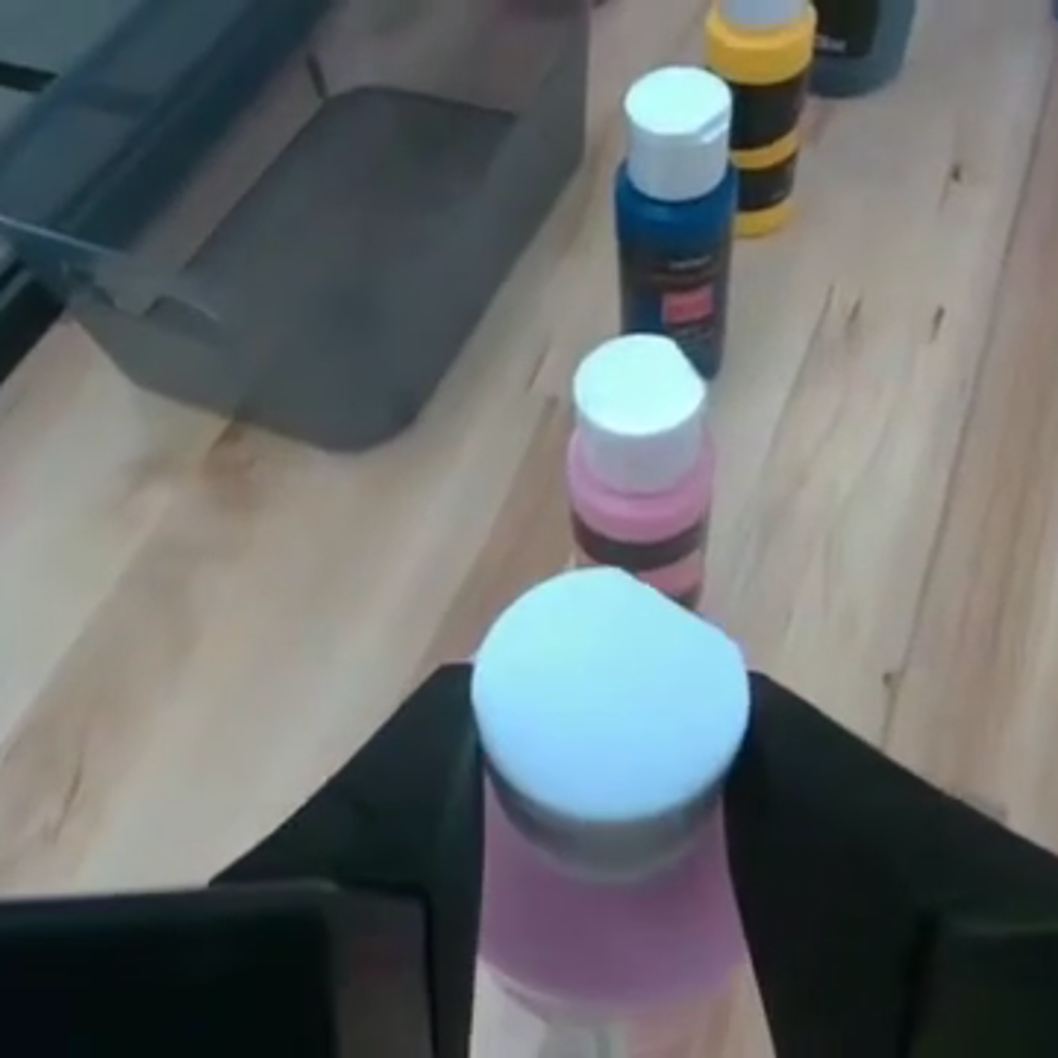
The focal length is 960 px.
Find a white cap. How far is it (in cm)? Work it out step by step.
Pixel: (677, 104)
Edge pixels: (678, 69), (678, 201)
Apparent span = 201 - 69 = 132 px
Actual span ≈ 3.2 cm
Depth = focal length × actual span / apparent span = 960 × 3.2 / 132 = 23.3 cm
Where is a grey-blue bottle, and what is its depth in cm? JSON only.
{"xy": [841, 77], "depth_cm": 37.6}
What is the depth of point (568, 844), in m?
0.090
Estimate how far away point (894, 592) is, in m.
0.270
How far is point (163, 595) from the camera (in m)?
0.293
